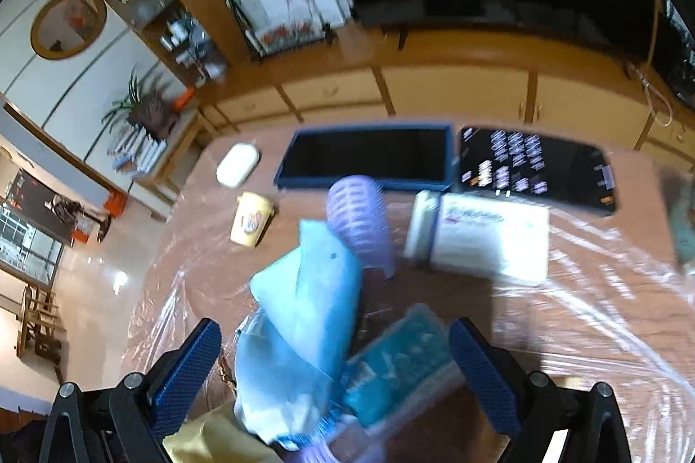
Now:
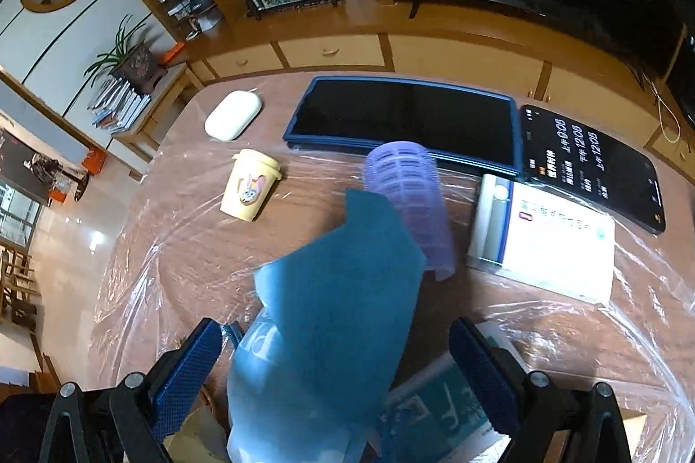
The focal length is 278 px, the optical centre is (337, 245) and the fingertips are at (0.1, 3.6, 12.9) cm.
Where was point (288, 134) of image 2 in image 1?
[277, 179]
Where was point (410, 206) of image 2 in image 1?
[355, 224]
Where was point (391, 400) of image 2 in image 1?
[348, 366]
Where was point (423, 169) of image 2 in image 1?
[368, 195]
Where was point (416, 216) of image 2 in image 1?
[360, 231]
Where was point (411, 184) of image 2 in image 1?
[358, 208]
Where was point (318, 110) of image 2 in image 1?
[299, 159]
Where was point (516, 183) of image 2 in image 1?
[448, 194]
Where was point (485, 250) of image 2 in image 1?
[417, 251]
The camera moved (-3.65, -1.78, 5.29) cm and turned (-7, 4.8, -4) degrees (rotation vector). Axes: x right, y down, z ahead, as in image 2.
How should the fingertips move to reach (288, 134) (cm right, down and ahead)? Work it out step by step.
In image 1: (277, 179)
Lens distortion: small
Without the rotation = (277, 179) rotated by (7, -4.8, 4) degrees = (256, 135)
Shift in x = 256 − 288 = -32 px
Pixels from centre = 256 − 337 = -81 px
Depth = (focal length × move right − pixels from centre × move ahead) ÷ shift = (278 × (-3.65) − (-81) × 5.29) ÷ (-32) = (-1014.7 − (-428.49)) ÷ (-32) = -586.21 ÷ (-32) = 18.3 cm
Right of the camera ≈ -3.4 cm
Down from the camera ≈ -7.9 cm
From the fingertips = (right, down, depth) − fingertips = (-3.4, -7.9, 18.3) − (0.1, 3.6, 12.9) = (-3.5, -11.5, 5.4) cm
Between the fingers? no
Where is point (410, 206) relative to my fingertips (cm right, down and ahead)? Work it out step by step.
In image 1: (355, 224)
Lens distortion: small
Without the rotation = (355, 224) rotated by (7, -4.8, 4) degrees = (334, 190)
Shift in x = 334 − 410 = -76 px
Pixels from centre = 334 − 337 = -3 px
Depth = (focal length × move right − pixels from centre × move ahead) ÷ shift = (278 × (-3.65) − (-3) × 5.29) ÷ (-76) = (-1014.7 − (-15.87)) ÷ (-76) = -998.83 ÷ (-76) = 13.1 cm
Right of the camera = (x − centre x) × depth ÷ focal length = (410 − 337) × 13.1 ÷ 278 = 3.4 cm
Down from the camera = (y − centre y) × depth ÷ focal length = (206 − 245) × 13.1 ÷ 278 = -1.8 cm
From the fingertips = (right, down, depth) − fingertips = (3.4, -1.8, 13.1) − (0.1, 3.6, 12.9) = (3.3, -5.4, 0.2) cm
Between the fingers? no
